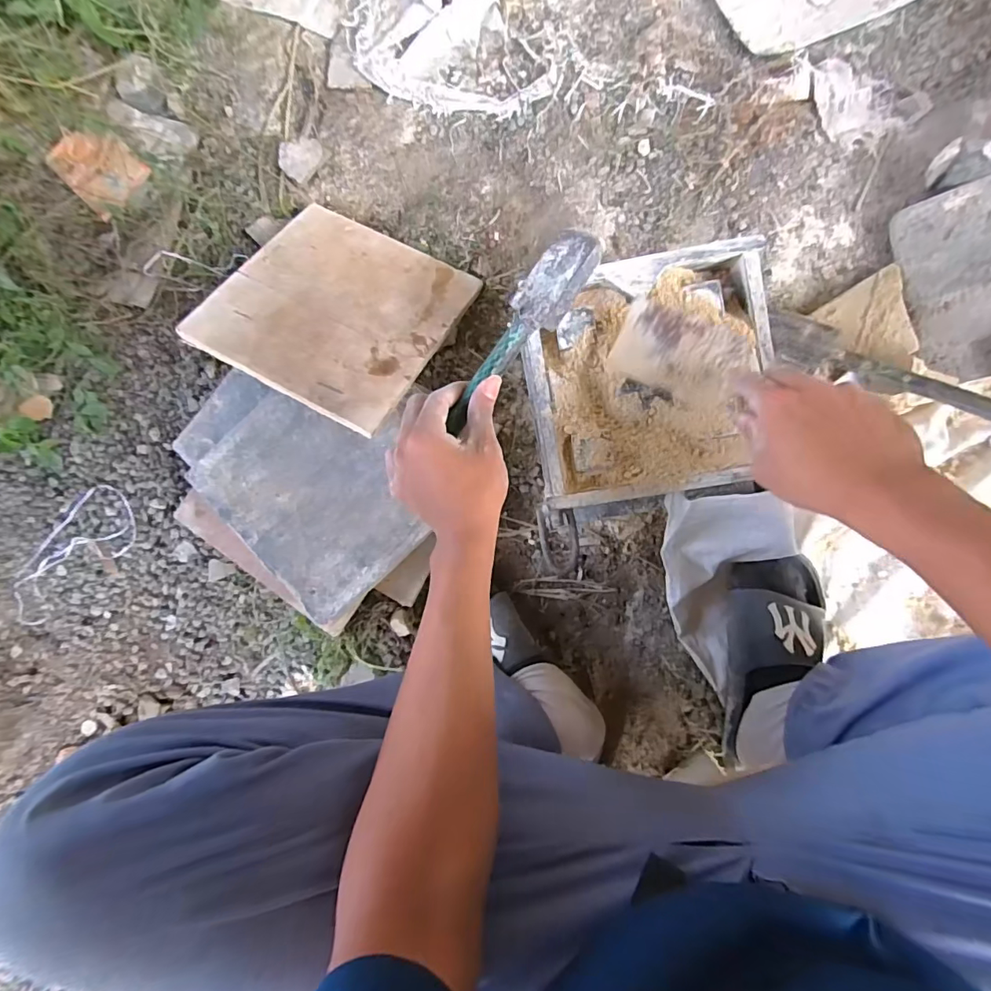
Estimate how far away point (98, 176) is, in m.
0.615
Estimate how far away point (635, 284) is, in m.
0.470
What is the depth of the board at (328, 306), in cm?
56.9
